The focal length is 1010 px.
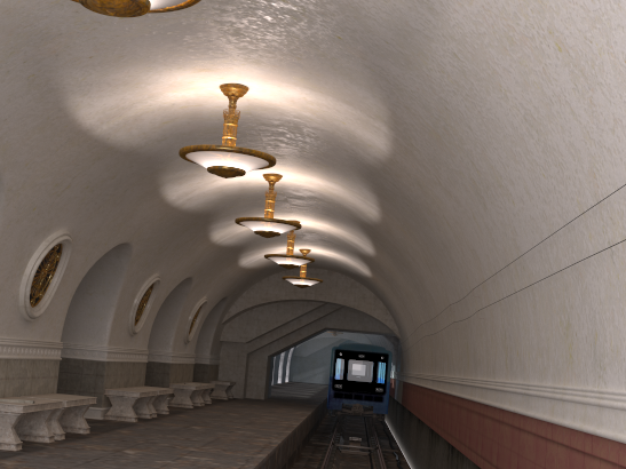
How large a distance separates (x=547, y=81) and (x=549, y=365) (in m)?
2.58

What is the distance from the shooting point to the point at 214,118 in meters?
11.8

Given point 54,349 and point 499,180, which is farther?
point 54,349

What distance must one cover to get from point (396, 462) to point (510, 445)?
16873 mm

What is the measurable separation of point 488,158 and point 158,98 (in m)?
4.38

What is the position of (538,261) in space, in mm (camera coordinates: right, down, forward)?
(1600, 193, 7289)

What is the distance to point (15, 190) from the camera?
10.6 meters

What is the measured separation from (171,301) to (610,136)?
18.5 meters

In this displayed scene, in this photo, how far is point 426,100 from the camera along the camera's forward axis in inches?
316

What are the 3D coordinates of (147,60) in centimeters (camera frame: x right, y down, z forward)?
(-155, -162, 946)

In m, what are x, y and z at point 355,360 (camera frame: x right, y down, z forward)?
(1.50, 4.49, 35.97)

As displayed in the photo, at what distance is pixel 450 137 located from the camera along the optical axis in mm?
8274

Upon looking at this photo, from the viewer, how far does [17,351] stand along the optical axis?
12.4 meters

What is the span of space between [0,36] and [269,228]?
748 centimetres

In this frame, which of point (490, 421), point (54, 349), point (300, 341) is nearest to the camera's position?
point (490, 421)

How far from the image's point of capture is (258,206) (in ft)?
59.7

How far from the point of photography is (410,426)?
2612 centimetres

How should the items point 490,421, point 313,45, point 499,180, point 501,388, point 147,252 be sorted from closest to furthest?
point 499,180, point 313,45, point 501,388, point 490,421, point 147,252

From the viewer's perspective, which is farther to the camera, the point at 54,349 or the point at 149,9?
the point at 54,349

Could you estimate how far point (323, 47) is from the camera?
8.51 m

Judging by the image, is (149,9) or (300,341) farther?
(300,341)

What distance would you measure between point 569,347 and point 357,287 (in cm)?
2287

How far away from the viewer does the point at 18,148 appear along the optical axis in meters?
9.93
